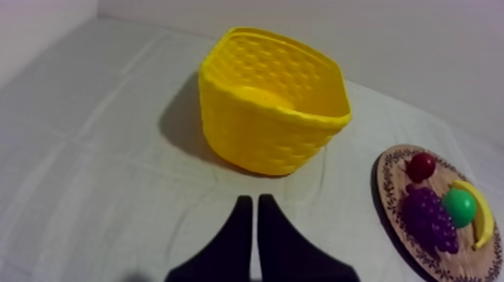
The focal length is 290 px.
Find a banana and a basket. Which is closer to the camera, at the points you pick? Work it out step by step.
Banana: pixel (484, 218), depth: about 39.7 cm
Basket: pixel (298, 86), depth: about 51.3 cm
Depths: 39.7 < 51.3
Closer: banana
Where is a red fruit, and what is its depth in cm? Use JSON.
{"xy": [421, 167], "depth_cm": 45.0}
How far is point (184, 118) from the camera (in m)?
0.43
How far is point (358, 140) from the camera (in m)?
0.52
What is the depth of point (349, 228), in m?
0.36
